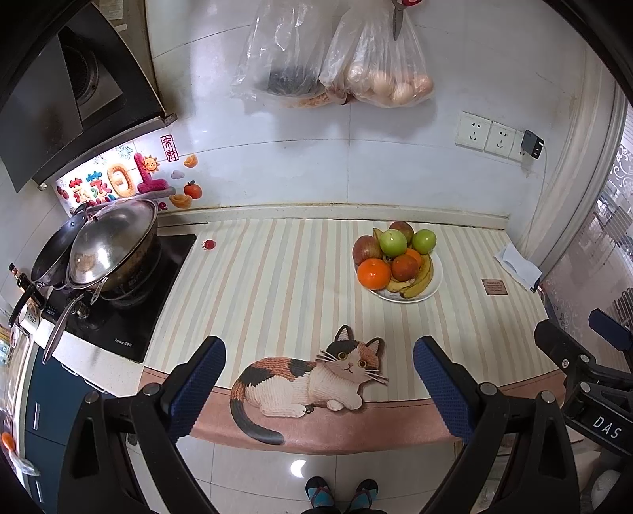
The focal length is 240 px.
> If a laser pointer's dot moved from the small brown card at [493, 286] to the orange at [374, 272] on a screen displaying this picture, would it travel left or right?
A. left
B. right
A
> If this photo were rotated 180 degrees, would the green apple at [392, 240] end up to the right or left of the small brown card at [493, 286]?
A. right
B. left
A
